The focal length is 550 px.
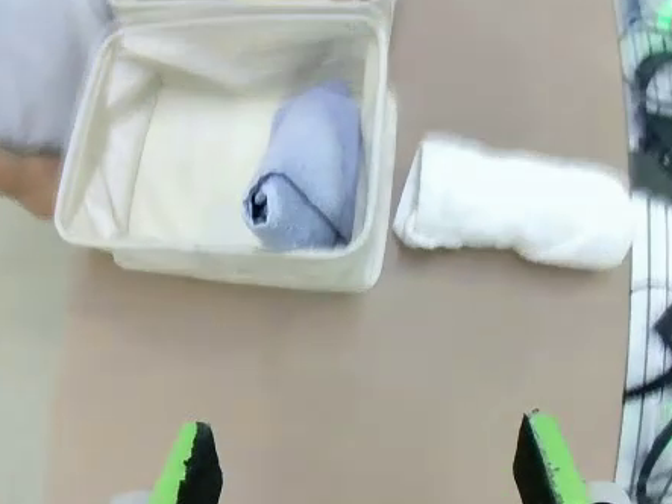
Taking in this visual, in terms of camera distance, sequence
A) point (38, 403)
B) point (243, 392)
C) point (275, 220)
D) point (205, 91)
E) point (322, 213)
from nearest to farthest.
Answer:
point (275, 220) → point (322, 213) → point (243, 392) → point (205, 91) → point (38, 403)

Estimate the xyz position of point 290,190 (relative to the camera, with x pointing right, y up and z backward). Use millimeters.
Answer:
(-32, 43, -381)

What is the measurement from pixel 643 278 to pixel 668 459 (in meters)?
0.243

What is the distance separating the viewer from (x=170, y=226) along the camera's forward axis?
555mm

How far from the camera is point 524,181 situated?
46.3cm

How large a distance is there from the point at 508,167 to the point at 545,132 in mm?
125

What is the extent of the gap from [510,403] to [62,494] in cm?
47.9

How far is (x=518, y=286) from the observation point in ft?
1.719

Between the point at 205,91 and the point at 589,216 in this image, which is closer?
the point at 589,216

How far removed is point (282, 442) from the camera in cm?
50.5

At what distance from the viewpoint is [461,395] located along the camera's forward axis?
50.5 centimetres

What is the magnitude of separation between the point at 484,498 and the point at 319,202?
0.321 meters

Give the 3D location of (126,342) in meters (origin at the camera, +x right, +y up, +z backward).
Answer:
(-0.217, -0.091, -0.537)

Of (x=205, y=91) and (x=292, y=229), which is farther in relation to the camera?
(x=205, y=91)

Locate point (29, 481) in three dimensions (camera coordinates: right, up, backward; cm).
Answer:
(-90.2, -65.4, -133.3)

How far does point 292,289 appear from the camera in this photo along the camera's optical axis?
53.8 centimetres

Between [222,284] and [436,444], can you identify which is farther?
[222,284]

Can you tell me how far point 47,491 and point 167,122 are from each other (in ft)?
1.406

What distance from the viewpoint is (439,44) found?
58.4 cm

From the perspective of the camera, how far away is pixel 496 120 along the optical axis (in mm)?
561

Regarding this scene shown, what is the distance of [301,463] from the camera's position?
499mm

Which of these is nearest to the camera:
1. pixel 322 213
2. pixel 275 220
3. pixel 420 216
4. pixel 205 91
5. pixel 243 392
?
pixel 275 220

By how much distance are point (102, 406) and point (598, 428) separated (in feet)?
1.669
